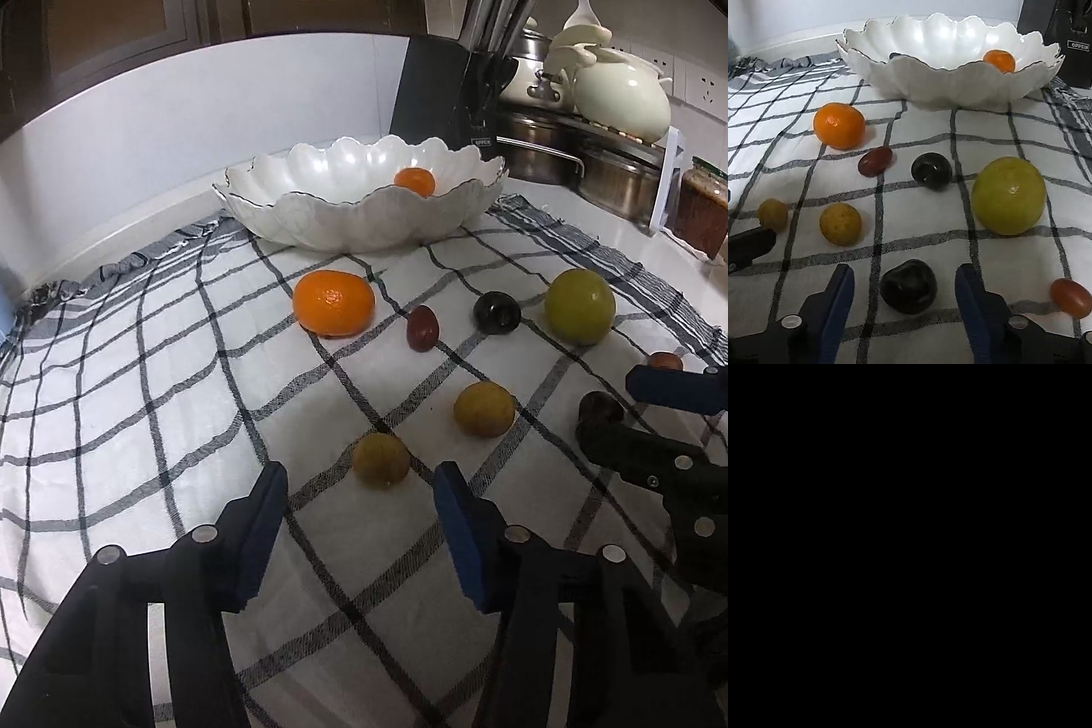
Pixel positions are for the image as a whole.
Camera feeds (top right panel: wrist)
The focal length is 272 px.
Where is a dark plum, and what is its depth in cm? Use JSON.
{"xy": [908, 287], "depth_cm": 12.7}
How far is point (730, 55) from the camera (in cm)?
43.9
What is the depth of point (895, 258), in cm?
15.9
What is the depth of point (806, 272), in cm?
15.5
